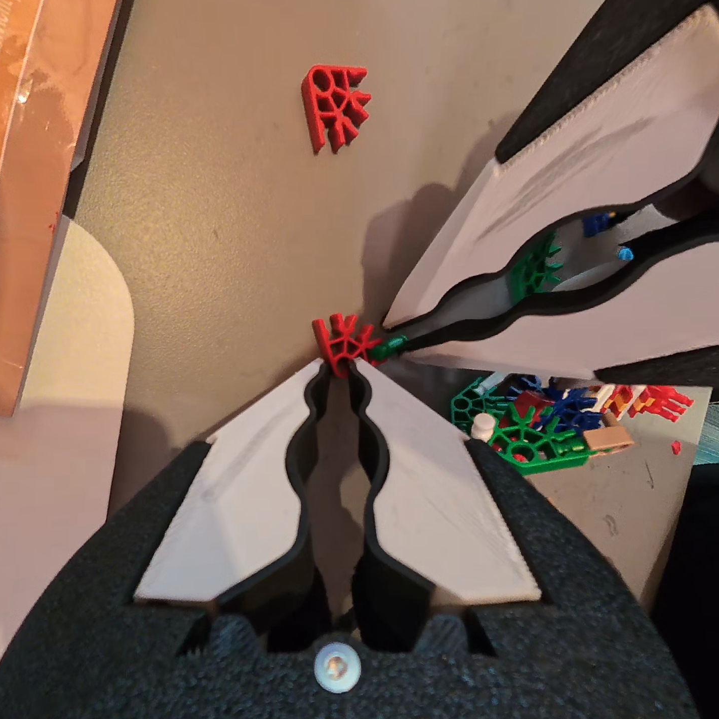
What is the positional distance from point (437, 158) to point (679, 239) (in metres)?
0.10

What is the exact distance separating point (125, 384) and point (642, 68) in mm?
143

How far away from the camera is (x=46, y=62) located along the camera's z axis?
9.8 cm

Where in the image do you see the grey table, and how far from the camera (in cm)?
(227, 185), 13.7 cm

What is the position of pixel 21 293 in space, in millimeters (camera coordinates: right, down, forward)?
(-83, -15, 100)

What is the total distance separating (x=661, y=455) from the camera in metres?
0.28

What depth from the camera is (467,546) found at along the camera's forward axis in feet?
0.22

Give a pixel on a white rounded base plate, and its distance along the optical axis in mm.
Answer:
(85, 300), 114 mm

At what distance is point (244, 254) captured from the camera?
0.14 m

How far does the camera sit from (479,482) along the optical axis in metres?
0.08

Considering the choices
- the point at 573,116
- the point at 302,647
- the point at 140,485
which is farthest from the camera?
the point at 302,647

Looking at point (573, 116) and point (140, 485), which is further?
point (140, 485)

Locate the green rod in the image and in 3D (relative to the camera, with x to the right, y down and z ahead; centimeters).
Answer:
[389, 345], at (1.1, -0.3, 15.4)

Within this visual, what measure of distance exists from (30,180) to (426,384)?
144mm

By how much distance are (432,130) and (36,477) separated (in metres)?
0.18

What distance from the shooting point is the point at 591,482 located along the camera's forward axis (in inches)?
9.48

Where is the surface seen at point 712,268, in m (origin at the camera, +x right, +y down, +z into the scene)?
(0.076, -0.018, 0.093)

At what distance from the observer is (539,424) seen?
16.4 cm

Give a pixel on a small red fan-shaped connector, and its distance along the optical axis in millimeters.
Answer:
(345, 342), 153 millimeters

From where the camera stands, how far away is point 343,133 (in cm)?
15.5
